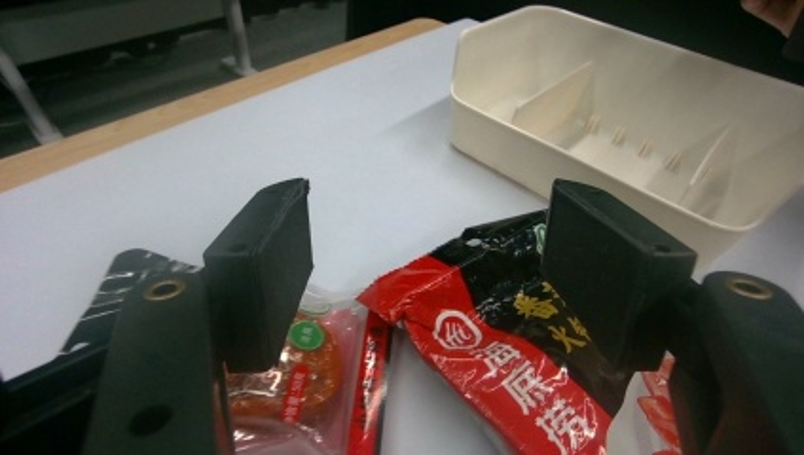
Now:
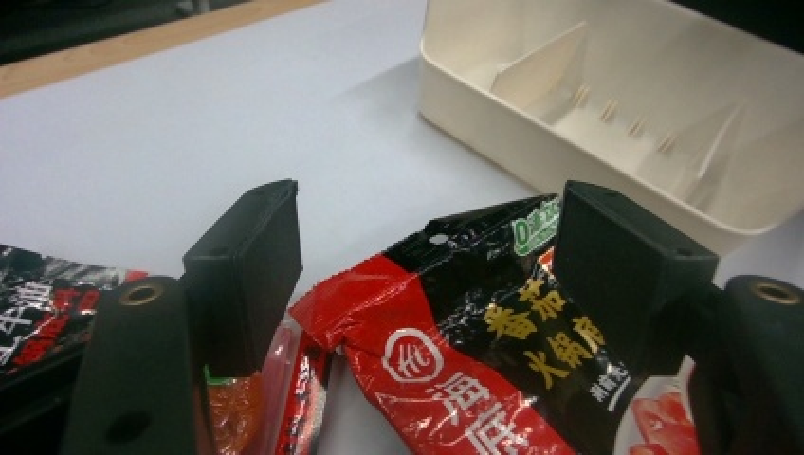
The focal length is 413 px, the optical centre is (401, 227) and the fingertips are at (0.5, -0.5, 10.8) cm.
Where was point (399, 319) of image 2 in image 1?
[445, 303]
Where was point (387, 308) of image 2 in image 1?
[435, 293]
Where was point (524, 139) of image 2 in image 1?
[543, 162]
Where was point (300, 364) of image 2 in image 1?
[367, 340]
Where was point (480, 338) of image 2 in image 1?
[512, 318]
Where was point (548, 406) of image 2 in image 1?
[568, 365]
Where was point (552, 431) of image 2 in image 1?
[573, 382]
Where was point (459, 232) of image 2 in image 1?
[490, 236]
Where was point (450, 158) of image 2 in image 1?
[479, 180]
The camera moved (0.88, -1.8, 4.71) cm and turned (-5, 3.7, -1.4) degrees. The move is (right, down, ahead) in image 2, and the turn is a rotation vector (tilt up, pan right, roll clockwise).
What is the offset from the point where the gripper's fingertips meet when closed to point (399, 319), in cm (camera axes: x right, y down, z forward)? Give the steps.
Match in image 1: (445, 303)
Lens distortion: small
Corrected for the turn = (445, 303) rotated by (5, -3.7, 1.4) degrees = (416, 267)
Disparity in y = 267 - 319 = -52 px
Pixels from centre = 267 - 227 = 40 px
Depth = (focal length × move down - pixels from centre × move ahead) / disparity = (413 × (-1.8) - 40 × 4.71) / (-52) = (-743.4 - 188.4) / (-52) = -931.8 / (-52) = 17.9 cm
Right of the camera = (x - centre x) × depth / focal length = (399 - 401) × 17.9 / 413 = -0.1 cm
Down from the camera = (y - centre y) × depth / focal length = (319 - 227) × 17.9 / 413 = 4.0 cm
Offset = (right, down, depth) - fingertips = (-0.1, 4.0, 17.9) - (0.5, -0.5, 10.8) = (-0.6, 4.5, 7.1) cm
Between the fingers? no
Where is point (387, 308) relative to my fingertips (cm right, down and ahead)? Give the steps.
Match in image 1: (435, 293)
Lens distortion: small
Corrected for the turn = (435, 293) rotated by (5, -3.7, 1.4) degrees = (407, 257)
Disparity in y = 257 - 308 = -51 px
Pixels from centre = 257 - 227 = 30 px
Depth = (focal length × move down - pixels from centre × move ahead) / disparity = (413 × (-1.8) - 30 × 4.71) / (-51) = (-743.4 - 141.3) / (-51) = -884.7 / (-51) = 17.3 cm
Right of the camera = (x - centre x) × depth / focal length = (387 - 401) × 17.3 / 413 = -0.6 cm
Down from the camera = (y - centre y) × depth / focal length = (308 - 227) × 17.3 / 413 = 3.4 cm
Offset = (right, down, depth) - fingertips = (-0.6, 3.4, 17.3) - (0.5, -0.5, 10.8) = (-1.1, 3.9, 6.5) cm
Between the fingers? no
